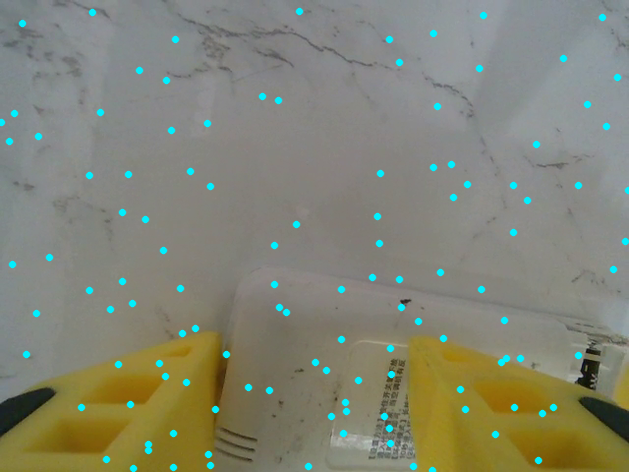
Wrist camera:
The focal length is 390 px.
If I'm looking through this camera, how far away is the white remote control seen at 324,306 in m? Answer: ~0.086 metres
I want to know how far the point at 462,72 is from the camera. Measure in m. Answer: ~0.106 metres
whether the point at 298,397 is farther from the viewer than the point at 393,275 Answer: no
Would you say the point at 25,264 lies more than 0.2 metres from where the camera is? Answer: no
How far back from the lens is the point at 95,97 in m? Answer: ~0.081 metres
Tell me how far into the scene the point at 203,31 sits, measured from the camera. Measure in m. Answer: ~0.086 metres
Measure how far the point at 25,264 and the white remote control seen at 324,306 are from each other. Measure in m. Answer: ~0.065 metres
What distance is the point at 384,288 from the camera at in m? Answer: ~0.103 metres
